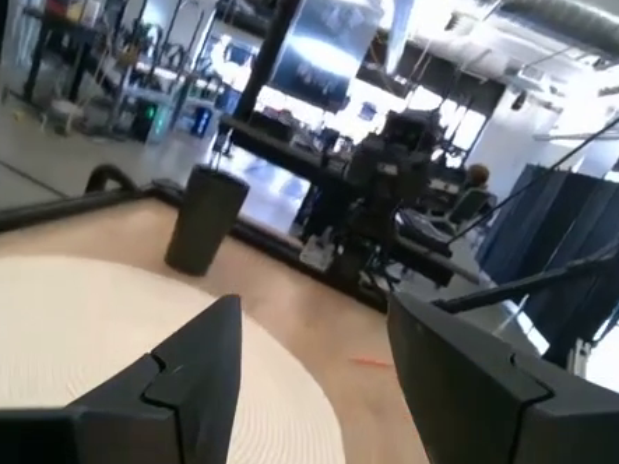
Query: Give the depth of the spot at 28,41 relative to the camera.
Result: The spot at 28,41 sits about 4684 millimeters away.
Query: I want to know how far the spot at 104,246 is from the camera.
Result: 549 millimeters or so.
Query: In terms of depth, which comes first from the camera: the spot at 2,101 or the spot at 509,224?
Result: Looks like the spot at 2,101.
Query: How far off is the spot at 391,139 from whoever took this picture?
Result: Its depth is about 617 millimeters.
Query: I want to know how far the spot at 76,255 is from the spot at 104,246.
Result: Looks like 52 millimeters.
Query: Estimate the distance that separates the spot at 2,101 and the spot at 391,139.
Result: ~4994 millimeters
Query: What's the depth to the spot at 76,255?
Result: Somewhere near 499 millimeters.
